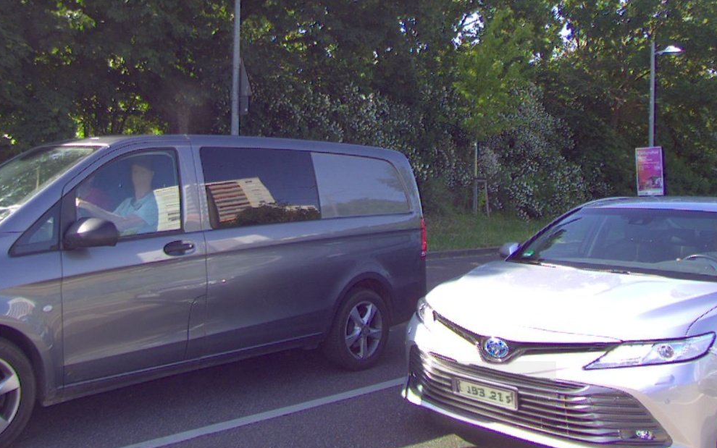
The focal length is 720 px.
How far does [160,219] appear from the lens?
193 inches

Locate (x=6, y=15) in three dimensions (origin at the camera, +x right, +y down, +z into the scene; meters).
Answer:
(-6.09, -3.47, 11.57)

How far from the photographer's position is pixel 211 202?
16.5 ft

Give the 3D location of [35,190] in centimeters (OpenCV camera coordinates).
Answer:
(-195, -19, 411)

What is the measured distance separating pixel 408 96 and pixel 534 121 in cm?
537

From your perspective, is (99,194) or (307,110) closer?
(99,194)

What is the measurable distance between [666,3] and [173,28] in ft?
80.0

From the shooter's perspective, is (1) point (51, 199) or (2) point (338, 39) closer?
(1) point (51, 199)

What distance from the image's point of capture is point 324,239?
5.68 metres

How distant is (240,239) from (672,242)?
413 cm

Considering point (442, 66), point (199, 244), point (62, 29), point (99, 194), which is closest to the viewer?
point (199, 244)

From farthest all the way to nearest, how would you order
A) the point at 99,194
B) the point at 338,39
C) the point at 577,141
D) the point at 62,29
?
the point at 577,141 → the point at 338,39 → the point at 62,29 → the point at 99,194

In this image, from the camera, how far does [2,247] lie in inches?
152

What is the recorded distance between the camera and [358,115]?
21.2 m

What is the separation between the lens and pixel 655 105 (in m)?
32.2

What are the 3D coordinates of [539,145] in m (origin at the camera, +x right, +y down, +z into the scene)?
(6.40, -2.75, 27.21)

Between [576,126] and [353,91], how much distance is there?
13203mm

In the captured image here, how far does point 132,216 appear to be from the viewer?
4730mm

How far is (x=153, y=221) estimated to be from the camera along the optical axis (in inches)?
191

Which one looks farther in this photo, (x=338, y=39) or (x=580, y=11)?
(x=580, y=11)

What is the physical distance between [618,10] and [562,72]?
322 cm

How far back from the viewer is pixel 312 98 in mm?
22744

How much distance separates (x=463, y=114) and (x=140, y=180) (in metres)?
21.9
